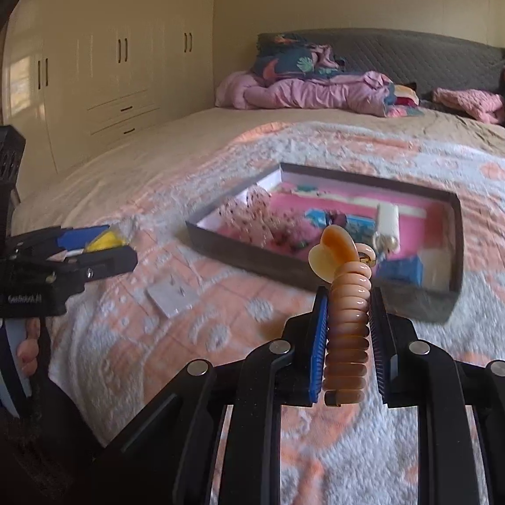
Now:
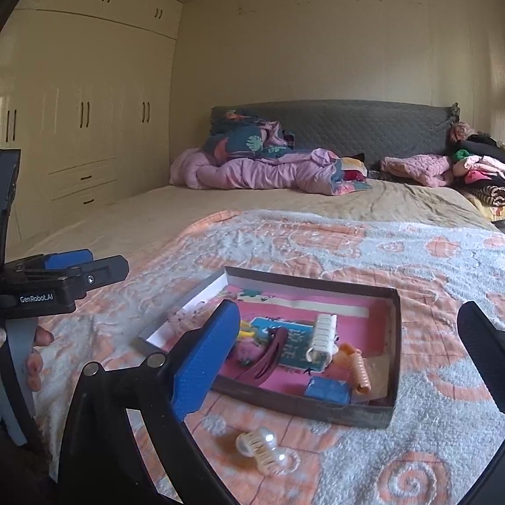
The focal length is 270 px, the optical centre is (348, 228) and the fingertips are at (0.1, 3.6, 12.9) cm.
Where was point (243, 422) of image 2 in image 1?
[294, 306]
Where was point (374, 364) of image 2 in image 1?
[435, 259]
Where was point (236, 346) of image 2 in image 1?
[291, 231]
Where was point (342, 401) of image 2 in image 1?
[413, 276]
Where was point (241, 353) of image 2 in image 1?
[297, 235]
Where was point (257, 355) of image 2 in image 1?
[315, 236]
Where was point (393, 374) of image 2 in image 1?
[456, 265]
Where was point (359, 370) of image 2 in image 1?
[420, 262]
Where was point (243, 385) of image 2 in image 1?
[301, 262]
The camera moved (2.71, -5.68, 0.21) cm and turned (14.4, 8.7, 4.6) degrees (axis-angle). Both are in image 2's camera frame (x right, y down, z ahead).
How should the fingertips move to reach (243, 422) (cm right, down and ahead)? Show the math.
Same point in image 1: (294, 306)
Lens distortion: too large to triangulate
Depth ≈ 19.7 cm
Right of the camera ≈ -10.2 cm
Down from the camera ≈ 18.8 cm
From the fingertips = (right, down, depth) − fingertips = (-10.2, 18.8, 19.7) − (0.1, 3.6, 12.9) = (-10.3, 15.2, 6.8) cm
Between the fingers? no
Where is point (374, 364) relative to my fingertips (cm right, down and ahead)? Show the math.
Same point in image 1: (435, 259)
Lens distortion: too large to triangulate
Depth ≈ 27.2 cm
Right of the camera ≈ 2.9 cm
Down from the camera ≈ 15.1 cm
From the fingertips = (right, down, depth) − fingertips = (2.9, 15.1, 27.2) − (0.1, 3.6, 12.9) = (2.8, 11.5, 14.3) cm
Between the fingers? no
